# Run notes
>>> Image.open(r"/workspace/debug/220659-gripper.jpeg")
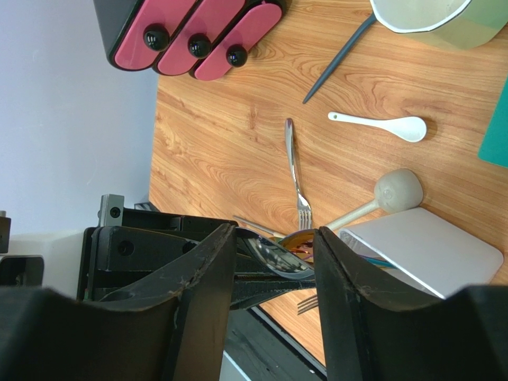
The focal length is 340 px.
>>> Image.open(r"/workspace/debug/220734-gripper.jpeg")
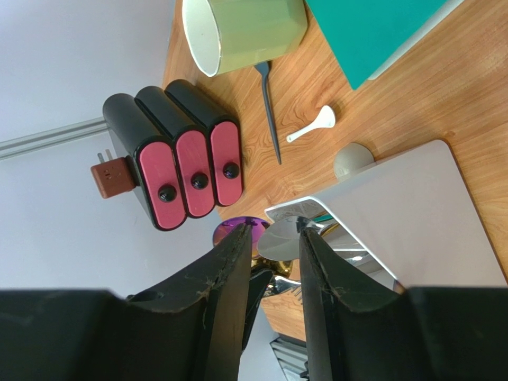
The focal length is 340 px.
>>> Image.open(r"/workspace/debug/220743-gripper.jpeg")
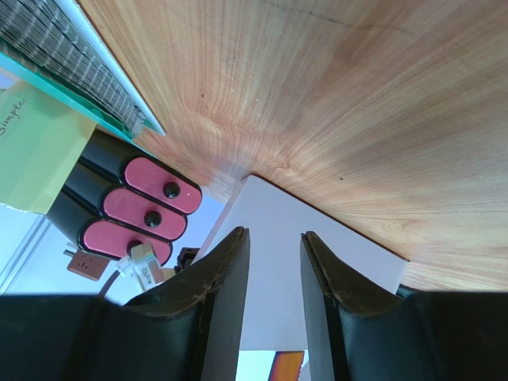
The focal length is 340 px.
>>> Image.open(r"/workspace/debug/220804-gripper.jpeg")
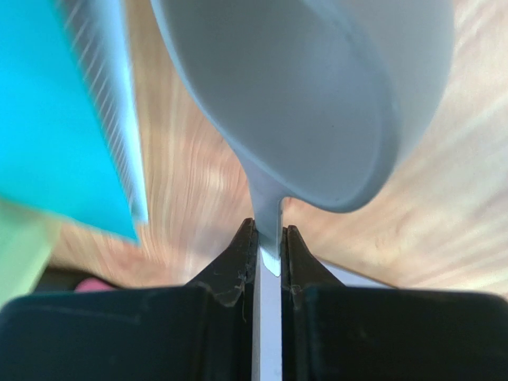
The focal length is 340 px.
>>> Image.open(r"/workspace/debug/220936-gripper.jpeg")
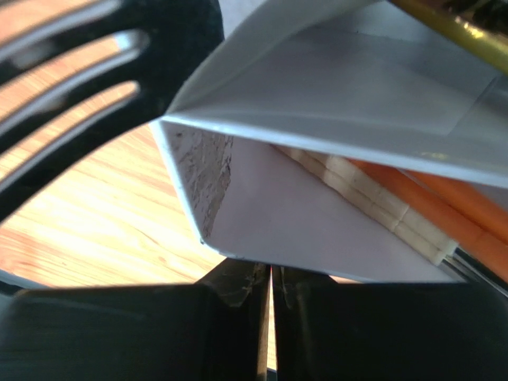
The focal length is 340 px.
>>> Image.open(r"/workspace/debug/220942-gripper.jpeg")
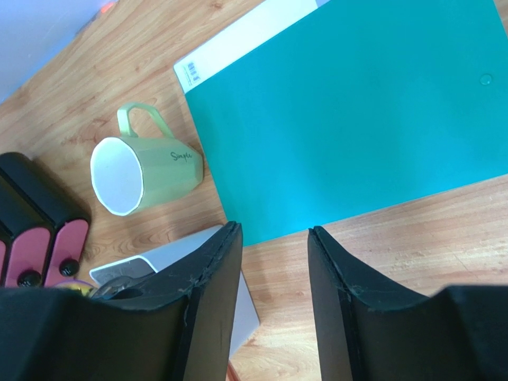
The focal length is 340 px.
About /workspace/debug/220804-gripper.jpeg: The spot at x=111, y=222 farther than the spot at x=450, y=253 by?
4.3 centimeters

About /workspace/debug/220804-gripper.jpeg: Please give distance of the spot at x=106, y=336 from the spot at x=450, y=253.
22.5 centimeters

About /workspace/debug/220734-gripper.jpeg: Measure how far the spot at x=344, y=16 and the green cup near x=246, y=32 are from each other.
8.8 centimeters

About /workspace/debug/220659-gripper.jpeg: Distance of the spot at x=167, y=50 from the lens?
45.9 centimeters

